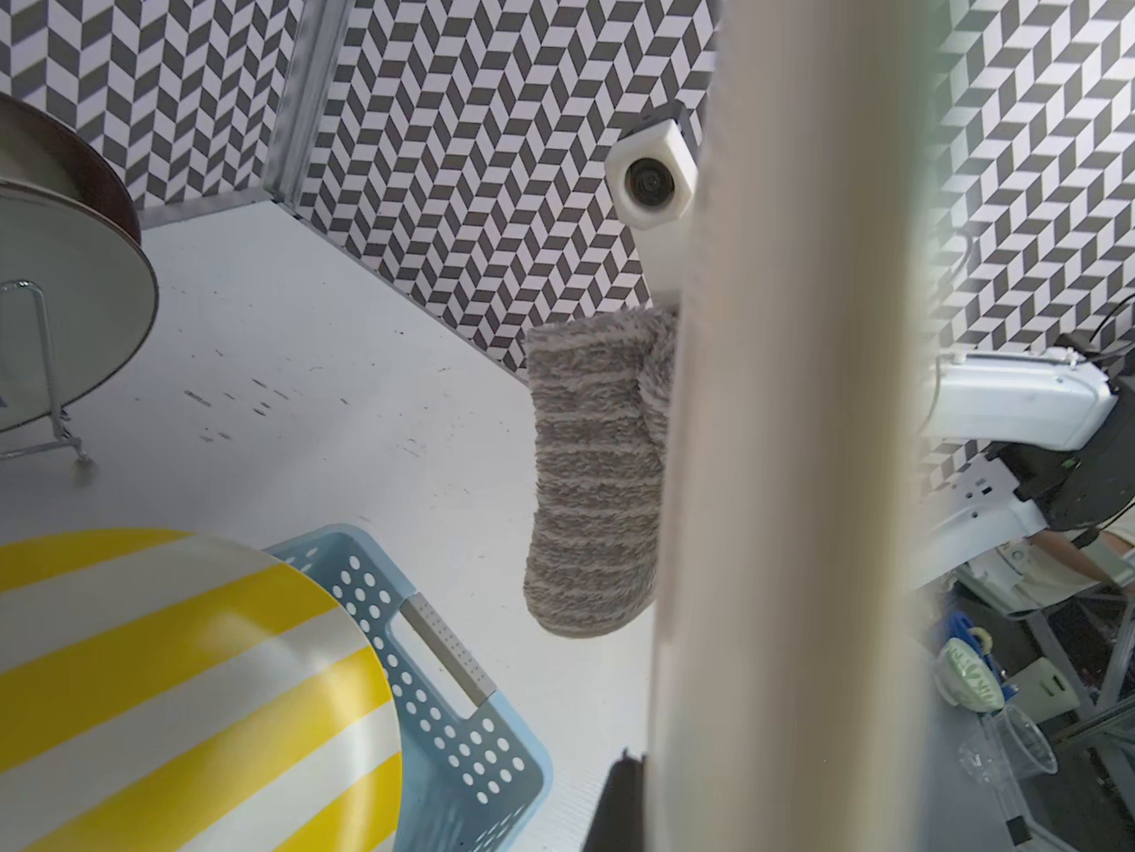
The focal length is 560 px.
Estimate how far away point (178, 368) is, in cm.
48.0
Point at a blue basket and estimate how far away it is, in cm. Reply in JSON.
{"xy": [476, 766], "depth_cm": 37.4}
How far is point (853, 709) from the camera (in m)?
0.064
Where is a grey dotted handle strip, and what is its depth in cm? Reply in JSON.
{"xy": [421, 615], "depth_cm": 37.0}
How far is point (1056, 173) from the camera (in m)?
0.593
